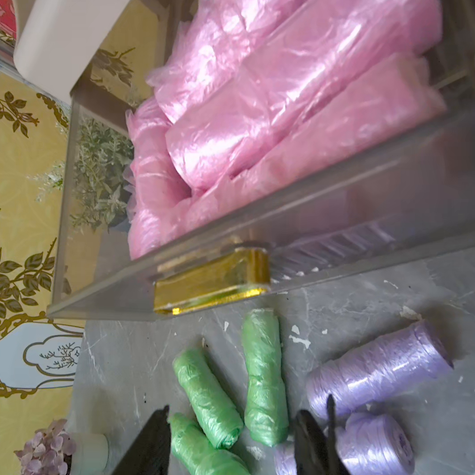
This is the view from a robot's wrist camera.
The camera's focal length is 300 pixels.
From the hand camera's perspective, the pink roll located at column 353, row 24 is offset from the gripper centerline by 4.1 inches up.
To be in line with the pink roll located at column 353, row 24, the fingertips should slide 1.5 inches right.
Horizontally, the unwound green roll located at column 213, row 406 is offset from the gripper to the left.
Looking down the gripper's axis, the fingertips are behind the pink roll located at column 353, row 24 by 1.9 inches.
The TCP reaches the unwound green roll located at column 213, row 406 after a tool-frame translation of 0.5 inches left, 6.9 inches down and 5.7 inches forward.
